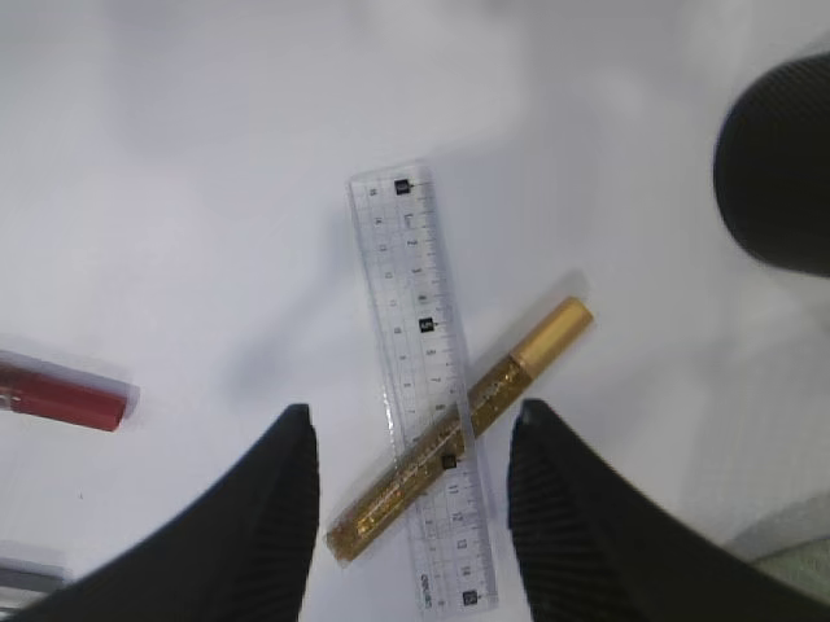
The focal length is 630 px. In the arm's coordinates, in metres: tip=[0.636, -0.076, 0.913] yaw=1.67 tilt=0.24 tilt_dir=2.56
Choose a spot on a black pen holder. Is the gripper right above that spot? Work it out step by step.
Black pen holder: at (777, 167)
Spot straight below the gripper: (358, 281)
Gap right in the picture: about 0.135 m
Gap up in the picture: about 0.041 m
Picture right, in the arm's axes = (cos(yaw), sin(yaw)) = (cos(1.67), sin(1.67)) = (-0.099, 0.995)
Picture up, in the arm's axes = (-sin(yaw), cos(yaw)) = (-0.995, -0.099)
Move = gap right * picture right + gap up * picture up = 0.135 * (-0.099, 0.995) + 0.041 * (-0.995, -0.099) = (-0.054, 0.130) m
Goal = tip + move = (0.636, -0.076) + (-0.054, 0.130) = (0.582, 0.054) m
Distance to move = sqrt((-0.054)^2 + 0.130^2) = 0.141 m
Lined up (within 0.02 m)? 0.141 >= 0.02, so no
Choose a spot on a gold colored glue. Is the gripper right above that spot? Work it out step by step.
Gold colored glue: at (545, 337)
Spot straight below the gripper: (358, 281)
Gap right in the picture: about 0.066 m
Gap up in the picture: about -0.021 m
Picture right, in the arm's axes = (cos(yaw), sin(yaw)) = (cos(1.67), sin(1.67)) = (-0.099, 0.995)
Picture up, in the arm's axes = (-sin(yaw), cos(yaw)) = (-0.995, -0.099)
Move = gap right * picture right + gap up * picture up = 0.066 * (-0.099, 0.995) + (-0.021) * (-0.995, -0.099) = (0.014, 0.068) m
Goal = tip + move = (0.636, -0.076) + (0.014, 0.068) = (0.650, -0.008) m
Distance to move = sqrt(0.014^2 + 0.068^2) = 0.069 m
Lined up (within 0.02 m)? 0.069 >= 0.02, so no
